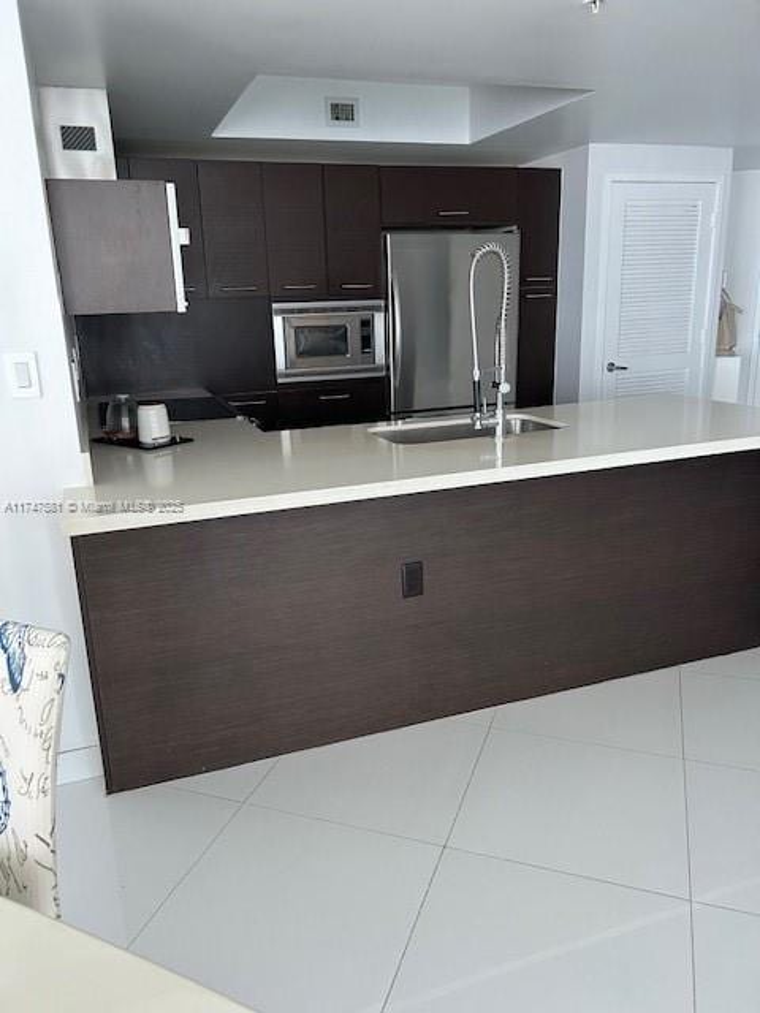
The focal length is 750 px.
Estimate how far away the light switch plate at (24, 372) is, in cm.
196.2
